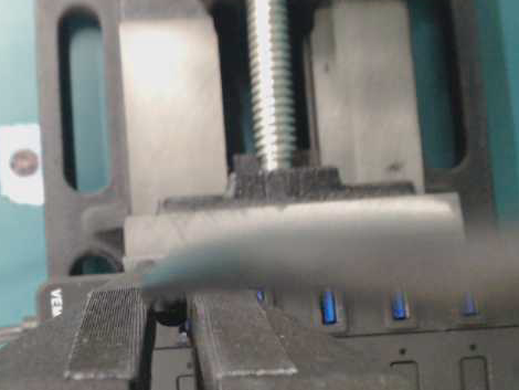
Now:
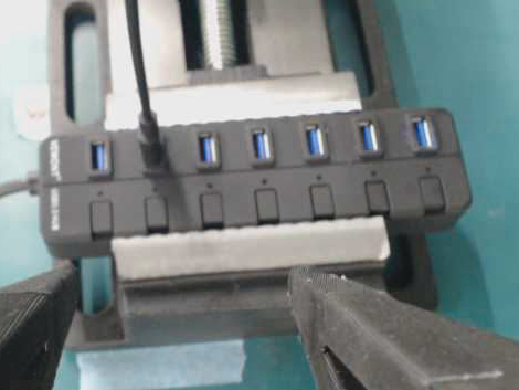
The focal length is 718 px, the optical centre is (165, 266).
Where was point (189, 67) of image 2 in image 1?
[226, 114]
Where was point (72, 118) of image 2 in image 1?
[73, 185]
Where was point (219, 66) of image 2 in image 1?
[273, 162]
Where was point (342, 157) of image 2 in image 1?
[434, 323]
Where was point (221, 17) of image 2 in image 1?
[279, 80]
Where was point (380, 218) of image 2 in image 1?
out of view
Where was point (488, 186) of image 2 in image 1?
out of view
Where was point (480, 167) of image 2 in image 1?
out of view
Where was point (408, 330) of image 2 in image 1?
on the gripper
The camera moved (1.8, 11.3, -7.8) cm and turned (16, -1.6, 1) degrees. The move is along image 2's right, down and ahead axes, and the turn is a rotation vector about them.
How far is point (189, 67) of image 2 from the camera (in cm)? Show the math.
Match in image 1: (226, 114)
Lens distortion: small
Corrected for the turn = (226, 114) rotated by (-16, 1.6, -1) degrees = (244, 315)
Shift in y = 315 - 67 = 248 px
Pixels from centre = 315 - 266 = 49 px
Depth = (focal length * move down - pixels from centre * move ahead) / shift = (718 * 11.3 - 49 * (-7.8)) / 248 = (8113.4 - (-382.2)) / 248 = 8495.6 / 248 = 34.3 cm
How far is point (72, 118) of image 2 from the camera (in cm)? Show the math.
Match in image 1: (73, 185)
Lens distortion: small
Corrected for the turn = (73, 185) rotated by (-16, 1.6, -1) degrees = (93, 388)
Shift in y = 388 - 118 = 270 px
Pixels from centre = 388 - 266 = 122 px
Depth = (focal length * move down - pixels from centre * move ahead) / shift = (718 * 11.3 - 122 * (-7.8)) / 270 = (8113.4 - (-951.6)) / 270 = 9065 / 270 = 33.6 cm
